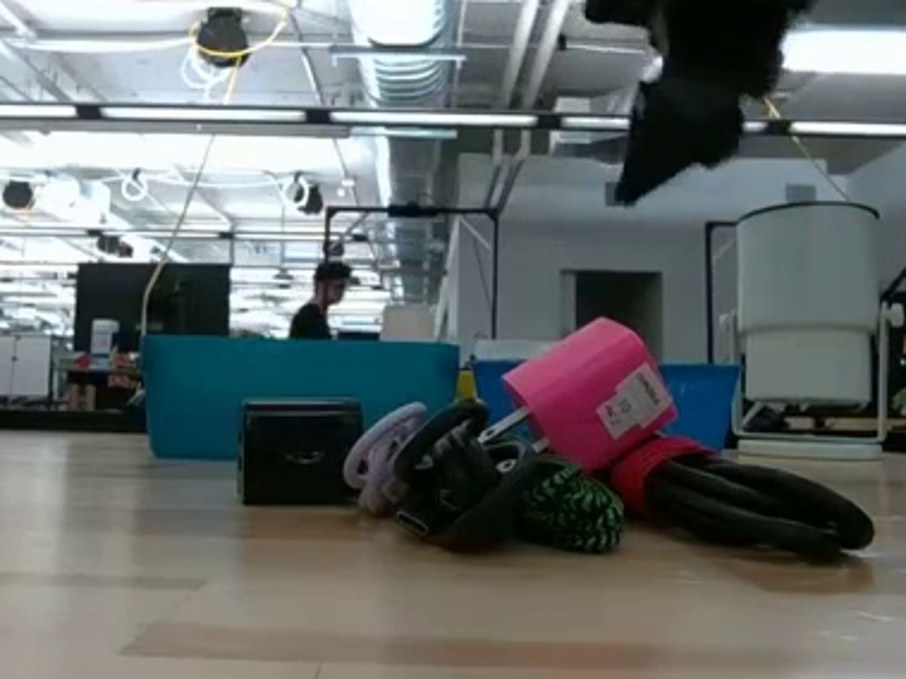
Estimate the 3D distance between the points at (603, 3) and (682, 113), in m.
0.10
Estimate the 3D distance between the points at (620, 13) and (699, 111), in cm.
10.0
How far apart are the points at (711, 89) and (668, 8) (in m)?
0.04
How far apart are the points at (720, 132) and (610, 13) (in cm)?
9.0
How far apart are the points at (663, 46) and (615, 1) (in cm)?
6.5
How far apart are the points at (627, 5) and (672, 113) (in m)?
0.09
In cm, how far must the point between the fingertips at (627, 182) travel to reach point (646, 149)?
2.4
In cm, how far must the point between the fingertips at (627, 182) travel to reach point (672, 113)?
3.9
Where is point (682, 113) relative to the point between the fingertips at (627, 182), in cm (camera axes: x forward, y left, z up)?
-2.5, -1.9, 2.8
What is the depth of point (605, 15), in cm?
43.1
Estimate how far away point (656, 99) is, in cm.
36.4
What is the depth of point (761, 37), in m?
0.34
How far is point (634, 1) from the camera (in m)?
0.41
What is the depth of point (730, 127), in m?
0.41
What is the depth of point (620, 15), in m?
0.43
